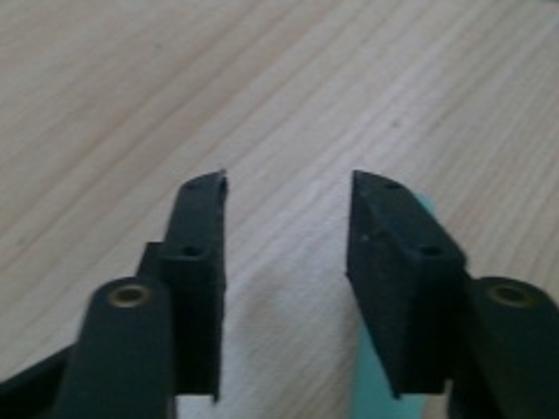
Give the depth of the spot at column 131, row 350 relative to the camera.
a: 116 millimetres b: 32 millimetres c: 17 millimetres d: 61 millimetres
d
Estimate depth: the spot at column 112, row 15.
a: 342 millimetres b: 180 millimetres
b
What's the depth of the spot at column 252, row 208 in this frame?
a: 71 millimetres b: 151 millimetres
b
The spot at column 112, row 15 from the spot at column 131, row 350, distance?
a: 87 millimetres b: 155 millimetres
b
